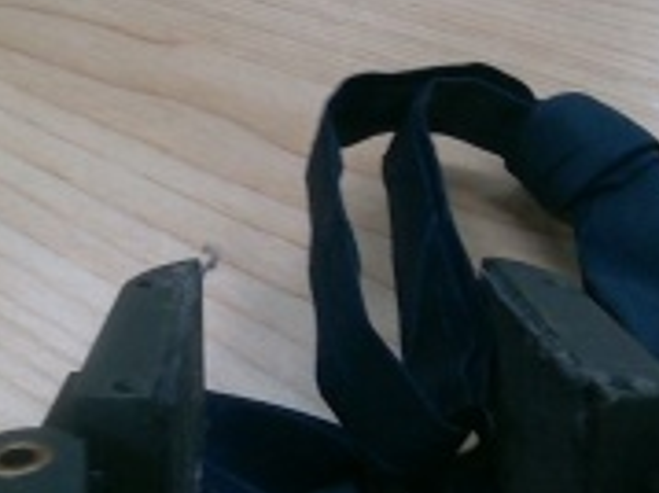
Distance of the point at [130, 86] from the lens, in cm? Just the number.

17.1

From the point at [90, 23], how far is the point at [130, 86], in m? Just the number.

0.025

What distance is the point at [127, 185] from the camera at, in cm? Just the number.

15.3

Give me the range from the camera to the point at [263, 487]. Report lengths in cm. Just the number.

9.8

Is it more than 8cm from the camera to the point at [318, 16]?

Yes.

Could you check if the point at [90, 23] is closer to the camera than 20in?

Yes.

